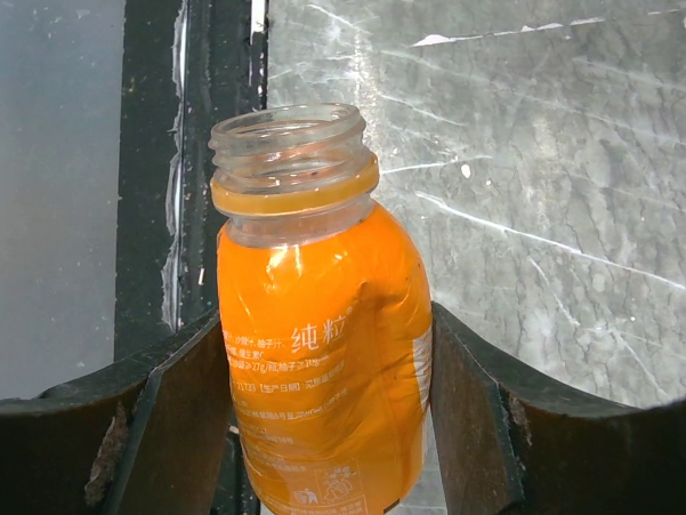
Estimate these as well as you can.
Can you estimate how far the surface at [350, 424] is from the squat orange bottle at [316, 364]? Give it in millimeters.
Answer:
23 millimeters.
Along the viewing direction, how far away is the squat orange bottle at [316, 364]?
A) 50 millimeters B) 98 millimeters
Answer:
B
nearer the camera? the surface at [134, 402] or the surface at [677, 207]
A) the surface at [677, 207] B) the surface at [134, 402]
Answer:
B
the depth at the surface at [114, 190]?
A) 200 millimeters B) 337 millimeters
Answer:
B
